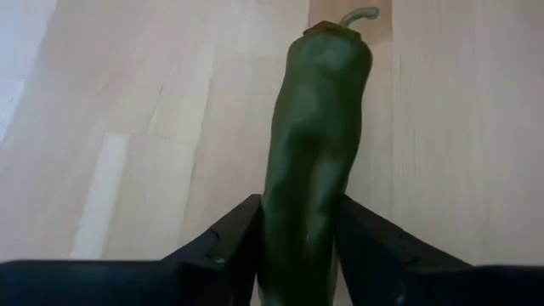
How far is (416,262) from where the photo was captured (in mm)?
57

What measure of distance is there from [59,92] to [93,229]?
72 mm

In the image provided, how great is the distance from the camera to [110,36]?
14.6 cm

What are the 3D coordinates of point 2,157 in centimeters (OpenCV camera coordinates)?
(-12.8, 0.1, 12.8)

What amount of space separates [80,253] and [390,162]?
147mm

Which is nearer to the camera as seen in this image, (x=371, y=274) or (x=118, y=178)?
(x=371, y=274)

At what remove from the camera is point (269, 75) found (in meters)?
0.141

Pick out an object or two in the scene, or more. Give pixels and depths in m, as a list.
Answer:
- pepper (314, 145): 0.091 m

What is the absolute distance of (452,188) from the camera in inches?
5.14

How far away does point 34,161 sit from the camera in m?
0.128

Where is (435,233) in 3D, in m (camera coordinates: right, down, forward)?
(0.072, 0.035, 0.122)

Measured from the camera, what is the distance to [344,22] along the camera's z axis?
0.481ft

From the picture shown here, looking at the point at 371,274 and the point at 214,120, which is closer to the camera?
the point at 371,274

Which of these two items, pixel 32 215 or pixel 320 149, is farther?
pixel 32 215

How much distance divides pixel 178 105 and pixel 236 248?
95 millimetres

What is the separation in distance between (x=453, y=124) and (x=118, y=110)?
16.7 centimetres

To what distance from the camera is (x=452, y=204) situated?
0.128m

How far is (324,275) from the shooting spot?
9.1cm
